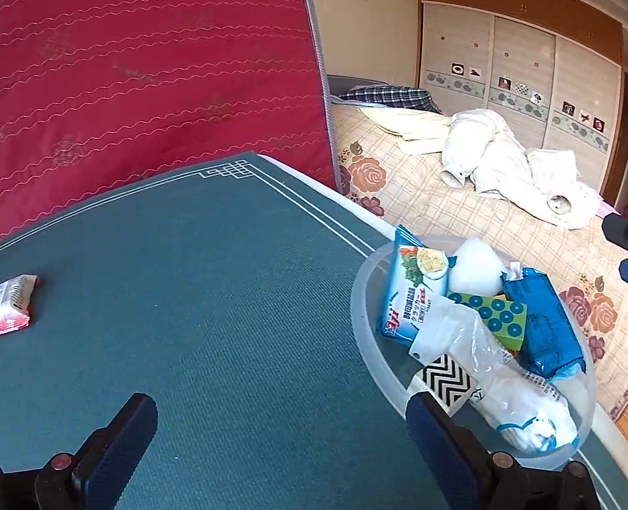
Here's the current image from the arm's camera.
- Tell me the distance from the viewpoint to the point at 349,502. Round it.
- around 12 cm
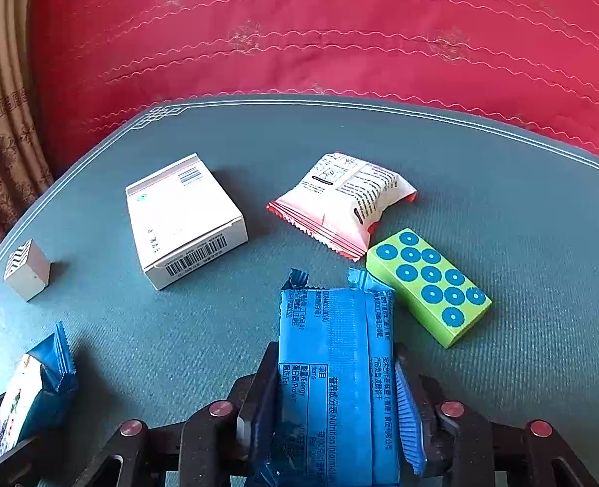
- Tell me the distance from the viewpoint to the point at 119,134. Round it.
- around 37 cm
